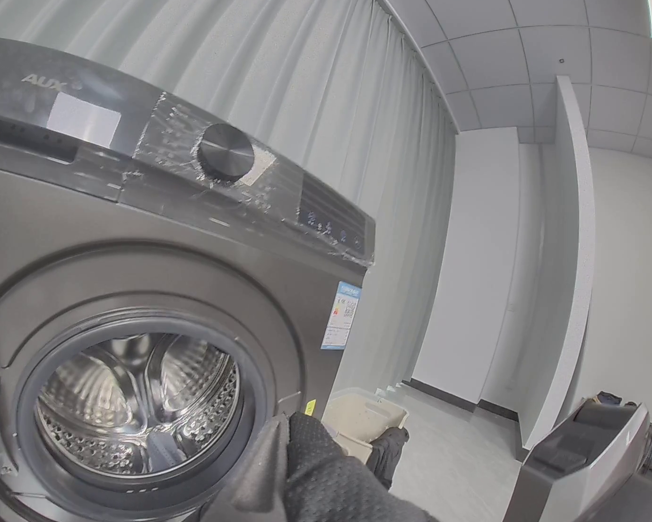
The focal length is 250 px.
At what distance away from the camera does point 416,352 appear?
2.288 metres

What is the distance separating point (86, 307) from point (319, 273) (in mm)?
283

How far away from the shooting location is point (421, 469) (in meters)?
0.921

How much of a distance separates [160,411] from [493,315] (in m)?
2.600

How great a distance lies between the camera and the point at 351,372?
1.469 m

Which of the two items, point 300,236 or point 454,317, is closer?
point 300,236

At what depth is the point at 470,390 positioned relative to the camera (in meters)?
1.996

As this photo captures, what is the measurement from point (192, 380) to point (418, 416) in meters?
1.748

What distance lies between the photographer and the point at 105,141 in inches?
5.61

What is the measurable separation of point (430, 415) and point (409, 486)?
1044 millimetres

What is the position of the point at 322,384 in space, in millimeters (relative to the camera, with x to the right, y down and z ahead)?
(-2, 210, 388)

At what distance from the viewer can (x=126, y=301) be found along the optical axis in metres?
0.182

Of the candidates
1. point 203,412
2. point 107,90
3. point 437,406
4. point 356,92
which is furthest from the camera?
point 437,406

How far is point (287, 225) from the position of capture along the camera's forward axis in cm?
28.9

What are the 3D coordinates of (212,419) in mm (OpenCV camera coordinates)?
(-264, 378, 473)

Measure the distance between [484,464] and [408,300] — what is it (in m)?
1.264

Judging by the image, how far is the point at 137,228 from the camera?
17.8 centimetres

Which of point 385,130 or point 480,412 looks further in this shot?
point 480,412

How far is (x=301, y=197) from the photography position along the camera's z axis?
31.0cm

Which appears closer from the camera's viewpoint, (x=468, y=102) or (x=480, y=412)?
(x=480, y=412)

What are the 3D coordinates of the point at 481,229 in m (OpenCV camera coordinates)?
(1.598, -0.342, 2.356)

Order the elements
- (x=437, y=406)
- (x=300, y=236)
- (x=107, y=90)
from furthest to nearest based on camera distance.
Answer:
(x=437, y=406)
(x=300, y=236)
(x=107, y=90)

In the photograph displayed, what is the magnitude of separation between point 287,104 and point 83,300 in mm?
1028
